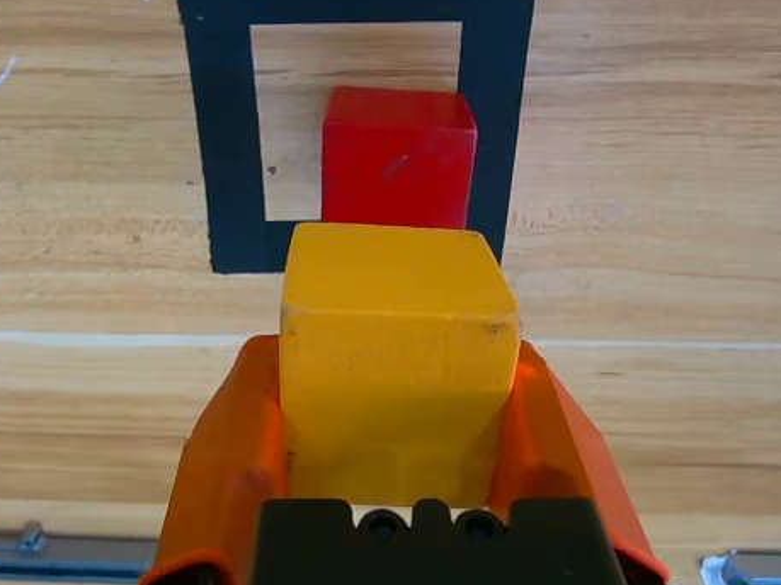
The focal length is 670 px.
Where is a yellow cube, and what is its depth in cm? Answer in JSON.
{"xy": [399, 315], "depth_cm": 11.0}
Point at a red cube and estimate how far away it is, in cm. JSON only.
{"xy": [399, 148], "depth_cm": 17.2}
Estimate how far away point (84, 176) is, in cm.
22.1
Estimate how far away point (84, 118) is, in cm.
21.1
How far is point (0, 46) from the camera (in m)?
0.201
